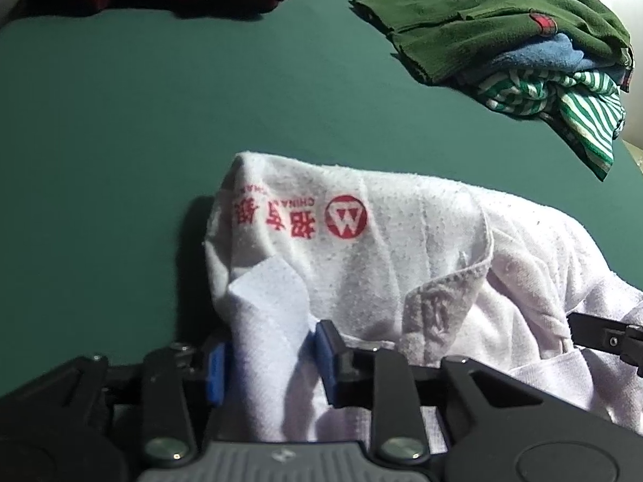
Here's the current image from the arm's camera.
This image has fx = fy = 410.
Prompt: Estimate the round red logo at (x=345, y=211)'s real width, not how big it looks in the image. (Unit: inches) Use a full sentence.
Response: The round red logo at (x=345, y=211) is approximately 0.7 in in width.

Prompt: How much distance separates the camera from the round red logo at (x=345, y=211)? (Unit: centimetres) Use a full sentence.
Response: Looking through the camera, the round red logo at (x=345, y=211) is about 17.4 cm away.

